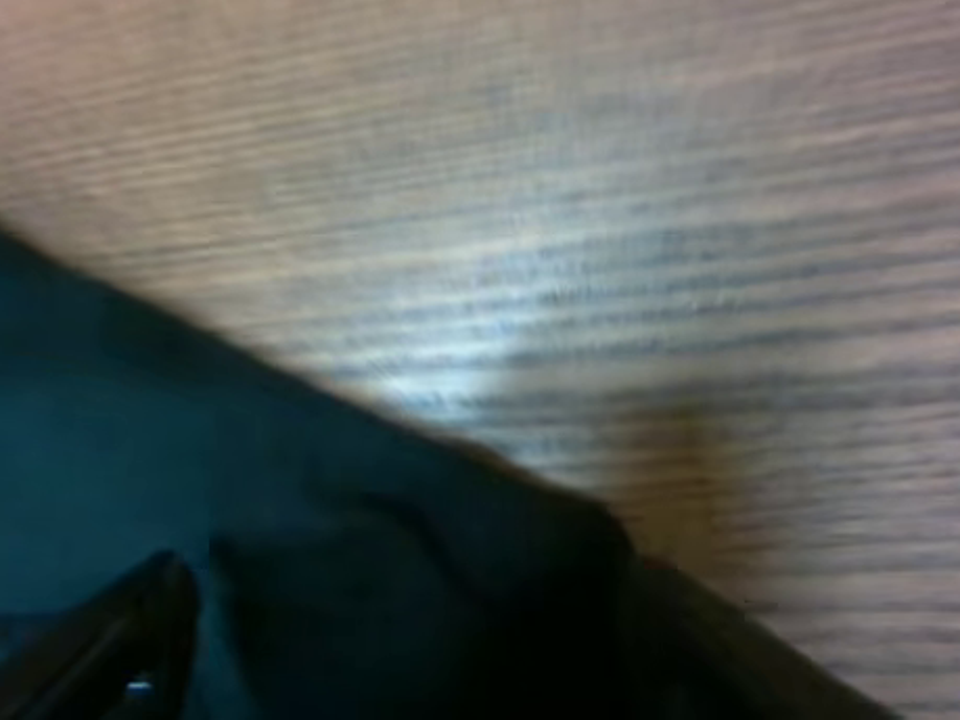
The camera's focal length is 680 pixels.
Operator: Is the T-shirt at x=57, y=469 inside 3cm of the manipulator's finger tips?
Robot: nope
